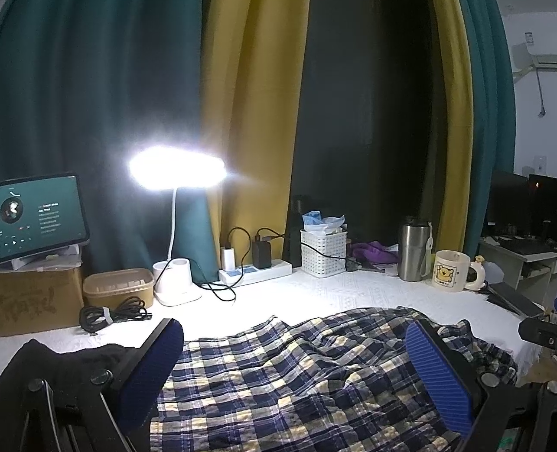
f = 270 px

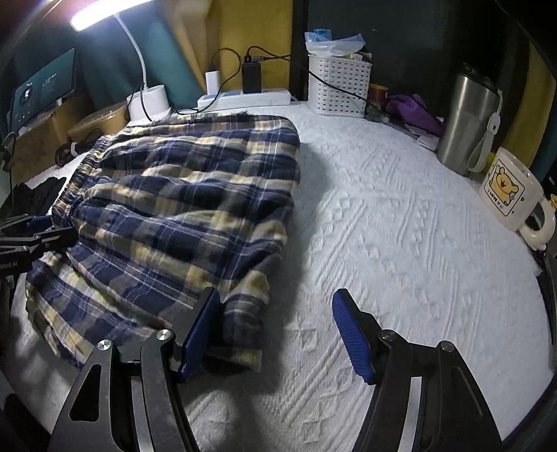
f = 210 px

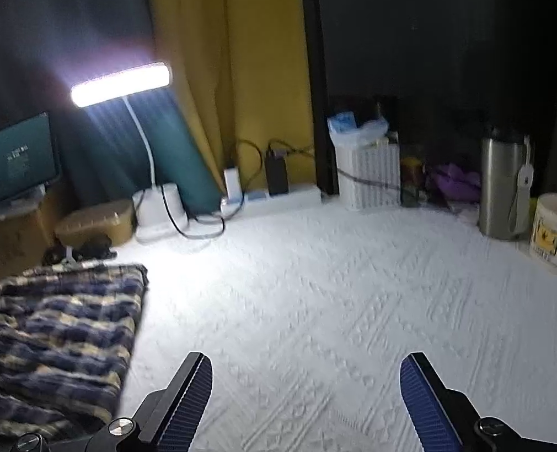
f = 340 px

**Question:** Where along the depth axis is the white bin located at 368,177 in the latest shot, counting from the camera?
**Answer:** 55.5 cm

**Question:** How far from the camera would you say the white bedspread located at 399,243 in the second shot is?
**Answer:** 15.6 cm

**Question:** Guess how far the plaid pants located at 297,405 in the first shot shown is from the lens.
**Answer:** 22.7 cm

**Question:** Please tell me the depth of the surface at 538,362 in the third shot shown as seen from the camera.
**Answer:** 22.7 cm

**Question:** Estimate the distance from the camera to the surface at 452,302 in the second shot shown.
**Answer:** 12.0 cm

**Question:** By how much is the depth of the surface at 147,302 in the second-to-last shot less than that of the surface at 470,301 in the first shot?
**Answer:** 38.0 cm

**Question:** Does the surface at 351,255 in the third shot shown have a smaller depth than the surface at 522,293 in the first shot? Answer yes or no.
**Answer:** Yes

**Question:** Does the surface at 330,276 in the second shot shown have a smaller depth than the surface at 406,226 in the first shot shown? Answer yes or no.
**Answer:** Yes

